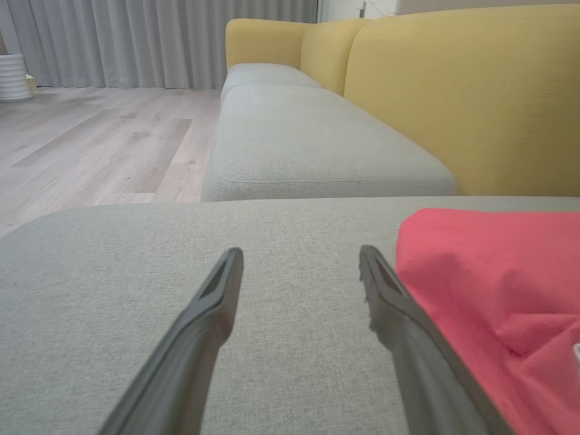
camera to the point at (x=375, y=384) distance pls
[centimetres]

18.9

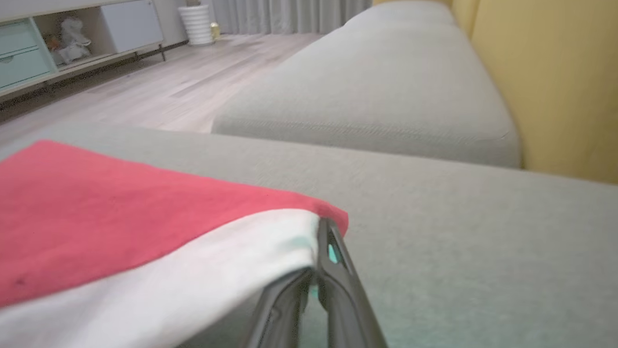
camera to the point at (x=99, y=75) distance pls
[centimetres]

241.0

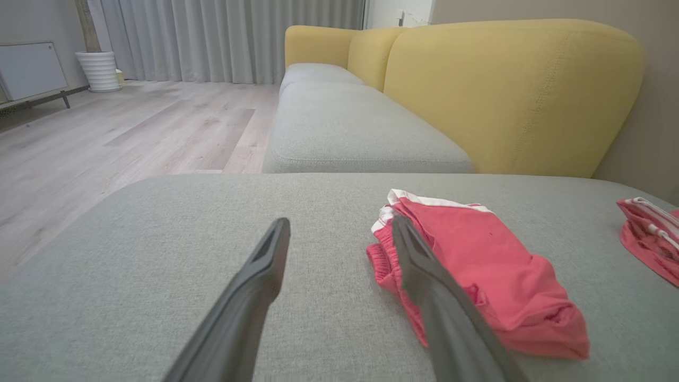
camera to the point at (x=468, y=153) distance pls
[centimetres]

78.0

